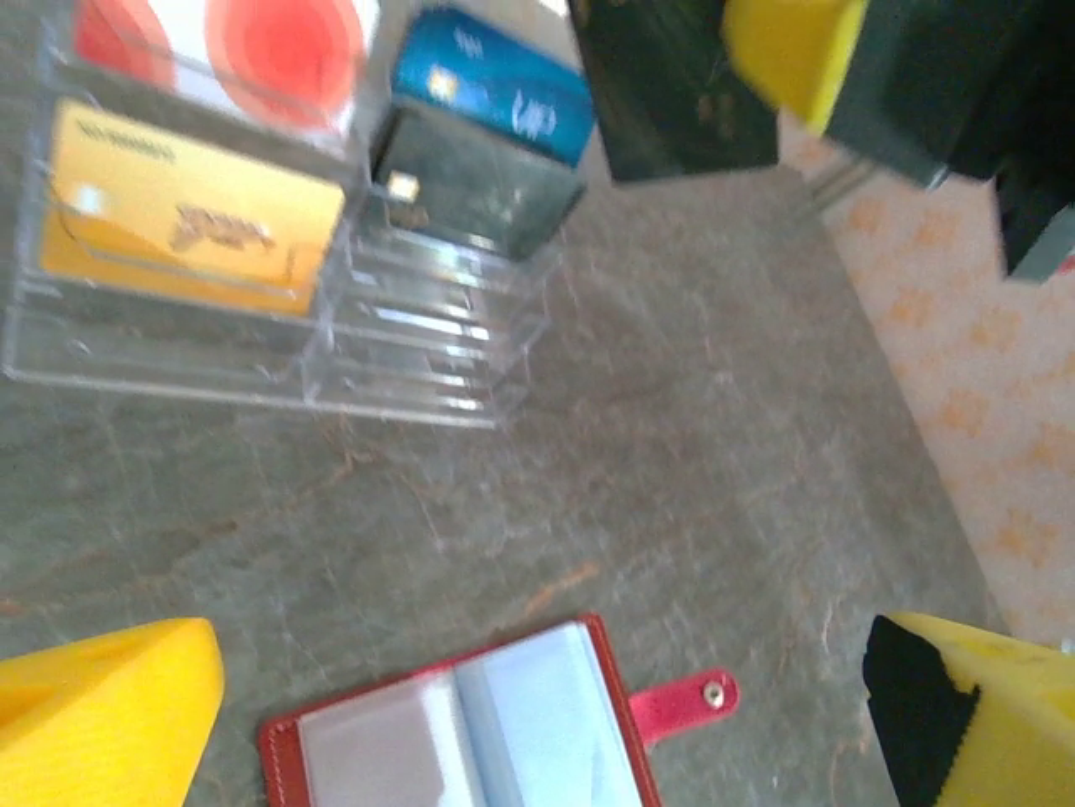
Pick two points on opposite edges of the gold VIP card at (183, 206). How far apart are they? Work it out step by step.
Actual span ≈ 5.4 cm
Edge pixels: (156, 293), (203, 145)
Span in pixels = √((203 − 156)² + (293 − 145)²) = 155 px
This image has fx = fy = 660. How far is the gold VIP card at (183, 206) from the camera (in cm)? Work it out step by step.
Distance = focal length × actual span ÷ span in pixels = 660 × 5.4 ÷ 155 = 23.0 cm
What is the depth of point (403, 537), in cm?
27.4
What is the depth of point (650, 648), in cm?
33.3
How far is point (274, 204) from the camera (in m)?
0.231
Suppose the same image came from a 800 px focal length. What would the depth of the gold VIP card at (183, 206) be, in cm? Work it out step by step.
Distance = focal length × actual span ÷ span in pixels = 800 × 5.4 ÷ 155 = 27.9 cm
